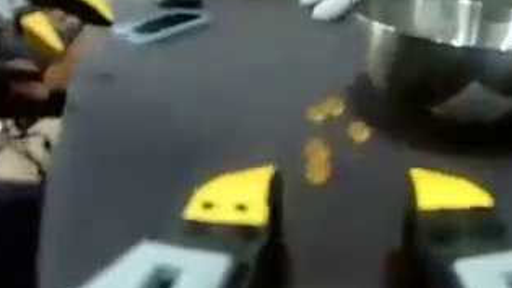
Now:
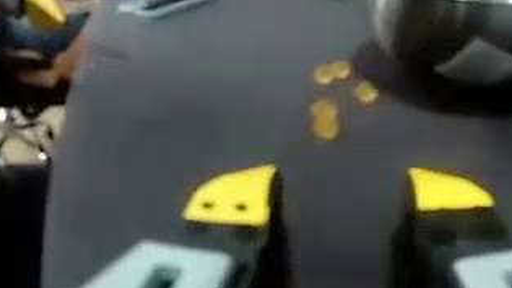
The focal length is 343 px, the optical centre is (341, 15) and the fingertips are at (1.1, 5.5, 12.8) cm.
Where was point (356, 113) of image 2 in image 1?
[349, 152]
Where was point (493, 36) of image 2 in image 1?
[490, 80]
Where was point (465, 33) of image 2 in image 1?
[462, 76]
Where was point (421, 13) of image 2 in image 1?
[417, 56]
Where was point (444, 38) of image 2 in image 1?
[440, 80]
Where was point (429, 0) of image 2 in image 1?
[425, 44]
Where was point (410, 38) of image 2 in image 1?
[405, 78]
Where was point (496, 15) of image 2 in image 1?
[493, 60]
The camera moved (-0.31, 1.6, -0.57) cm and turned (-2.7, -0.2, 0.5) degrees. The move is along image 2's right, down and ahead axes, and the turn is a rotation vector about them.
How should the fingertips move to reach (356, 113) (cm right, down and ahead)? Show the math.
Same point in image 1: (349, 152)
Lens distortion: too large to triangulate
Estimated depth ≈ 23.6 cm
Right of the camera ≈ 1.1 cm
Down from the camera ≈ 6.9 cm
Offset = (right, down, depth) − fingertips = (1.1, 6.9, 23.6) − (1.1, 5.5, 12.8) = (0.0, 1.4, 10.8) cm
Between the fingers? no
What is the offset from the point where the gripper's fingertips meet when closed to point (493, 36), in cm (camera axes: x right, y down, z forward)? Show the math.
Same point in image 1: (490, 80)
Lens distortion: too large to triangulate
Estimated depth ≈ 20.8 cm
Right of the camera ≈ 9.9 cm
Down from the camera ≈ 1.3 cm
Offset = (right, down, depth) − fingertips = (9.9, 1.3, 20.8) − (1.1, 5.5, 12.8) = (8.8, -4.2, 8.0) cm
Between the fingers? no
